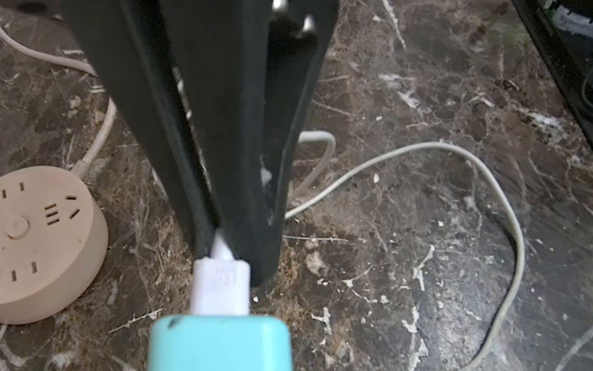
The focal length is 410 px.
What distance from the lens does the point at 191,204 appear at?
3.96 inches

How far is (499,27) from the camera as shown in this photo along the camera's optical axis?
16.22 inches

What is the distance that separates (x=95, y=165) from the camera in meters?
0.307

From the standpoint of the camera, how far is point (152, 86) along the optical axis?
0.299ft

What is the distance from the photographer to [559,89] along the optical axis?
36.5 cm

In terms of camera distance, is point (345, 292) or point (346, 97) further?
point (346, 97)

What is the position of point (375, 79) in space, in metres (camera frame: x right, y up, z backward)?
(0.060, 0.080, -0.371)

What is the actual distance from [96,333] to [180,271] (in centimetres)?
6.3

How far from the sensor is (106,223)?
10.68 inches

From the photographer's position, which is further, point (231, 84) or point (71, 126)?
point (71, 126)

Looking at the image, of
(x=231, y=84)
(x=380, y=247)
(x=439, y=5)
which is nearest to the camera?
(x=231, y=84)

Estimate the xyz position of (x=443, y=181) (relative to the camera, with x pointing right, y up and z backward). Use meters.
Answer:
(0.095, 0.000, -0.308)

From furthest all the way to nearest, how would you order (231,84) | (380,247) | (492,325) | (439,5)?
(439,5) > (380,247) > (492,325) > (231,84)

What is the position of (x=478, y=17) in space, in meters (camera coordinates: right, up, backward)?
(0.153, 0.135, -0.421)

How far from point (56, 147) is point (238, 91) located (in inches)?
11.73

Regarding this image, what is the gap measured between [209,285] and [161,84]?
0.146 ft

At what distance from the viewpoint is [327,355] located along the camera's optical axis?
23.1 cm

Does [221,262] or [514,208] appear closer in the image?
[221,262]

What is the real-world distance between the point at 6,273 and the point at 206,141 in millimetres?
205

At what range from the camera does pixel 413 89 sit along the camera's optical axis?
0.364 meters

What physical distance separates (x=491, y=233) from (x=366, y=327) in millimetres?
101

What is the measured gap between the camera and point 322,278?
26.0 cm

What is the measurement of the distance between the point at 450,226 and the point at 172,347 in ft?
0.817
